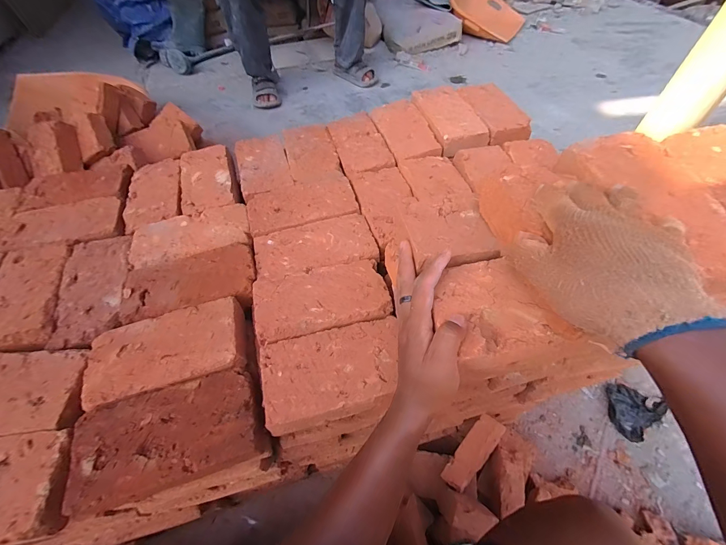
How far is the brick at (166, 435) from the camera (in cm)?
38.2
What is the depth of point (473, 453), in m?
0.80
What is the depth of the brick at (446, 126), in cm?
70.7
